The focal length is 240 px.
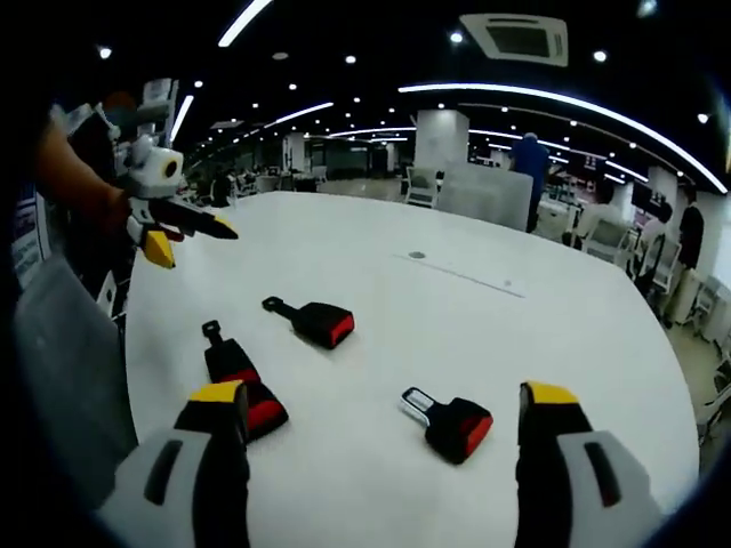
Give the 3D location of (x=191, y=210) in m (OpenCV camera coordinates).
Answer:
(-0.230, -0.088, 0.232)

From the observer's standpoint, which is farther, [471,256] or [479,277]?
[471,256]

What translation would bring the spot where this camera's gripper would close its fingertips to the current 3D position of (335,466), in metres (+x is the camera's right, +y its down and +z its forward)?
(-0.035, 0.088, 0.025)

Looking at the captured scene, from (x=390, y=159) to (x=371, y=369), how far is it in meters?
6.17

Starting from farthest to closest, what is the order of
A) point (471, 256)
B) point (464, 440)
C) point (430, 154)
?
point (430, 154)
point (471, 256)
point (464, 440)

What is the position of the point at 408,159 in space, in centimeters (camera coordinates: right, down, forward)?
(85.4, -298.8, 539.9)

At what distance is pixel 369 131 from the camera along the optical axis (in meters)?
5.44

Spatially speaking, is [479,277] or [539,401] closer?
[539,401]

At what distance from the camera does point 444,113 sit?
417.5 cm

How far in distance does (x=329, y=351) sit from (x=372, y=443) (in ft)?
0.42

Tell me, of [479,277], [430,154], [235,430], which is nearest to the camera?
[235,430]

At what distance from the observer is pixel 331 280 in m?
0.43

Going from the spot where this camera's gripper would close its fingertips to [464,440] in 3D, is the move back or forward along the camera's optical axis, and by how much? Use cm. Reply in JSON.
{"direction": "forward", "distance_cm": 2.2}

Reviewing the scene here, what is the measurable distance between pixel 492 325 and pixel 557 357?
11.6cm

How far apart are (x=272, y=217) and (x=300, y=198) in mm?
475

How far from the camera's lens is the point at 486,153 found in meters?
5.28

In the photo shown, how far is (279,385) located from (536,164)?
2.50 meters

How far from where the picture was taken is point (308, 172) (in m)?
5.36

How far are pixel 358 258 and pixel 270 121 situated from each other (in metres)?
6.54

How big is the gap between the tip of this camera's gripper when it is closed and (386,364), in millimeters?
139

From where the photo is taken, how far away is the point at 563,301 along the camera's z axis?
391 millimetres

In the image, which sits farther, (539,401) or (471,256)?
(471,256)

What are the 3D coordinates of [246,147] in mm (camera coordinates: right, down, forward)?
(-3384, -3519, 5063)

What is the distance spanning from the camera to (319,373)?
242mm

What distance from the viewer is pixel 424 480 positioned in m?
0.14

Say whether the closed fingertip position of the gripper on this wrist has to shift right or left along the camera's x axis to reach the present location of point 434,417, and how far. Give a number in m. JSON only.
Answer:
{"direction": "right", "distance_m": 0.048}

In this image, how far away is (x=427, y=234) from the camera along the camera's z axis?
71.4 centimetres
